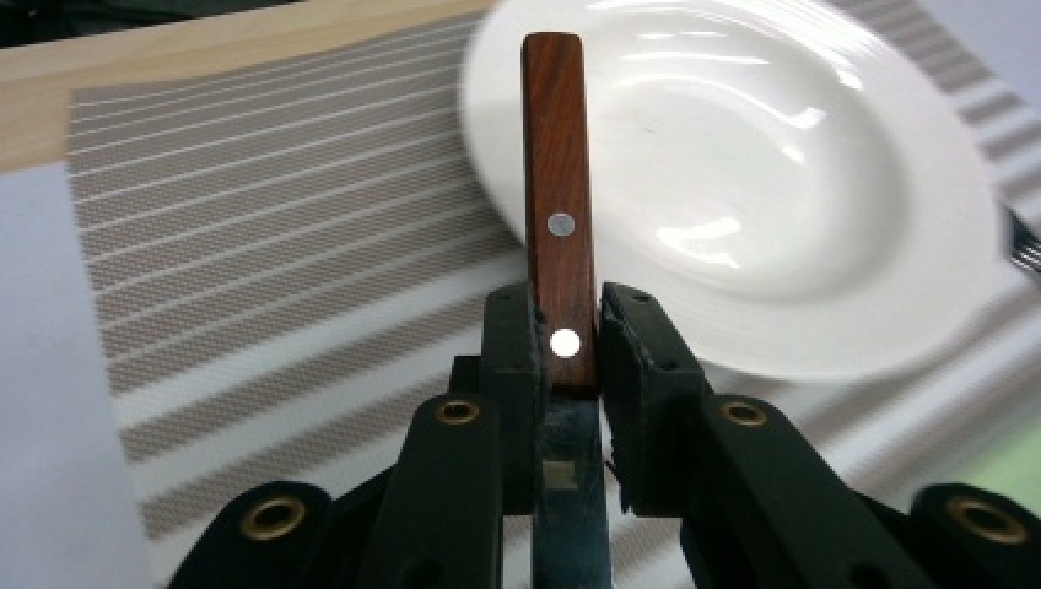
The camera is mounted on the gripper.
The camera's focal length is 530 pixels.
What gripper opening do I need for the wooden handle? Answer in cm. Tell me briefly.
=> roughly 1.3 cm
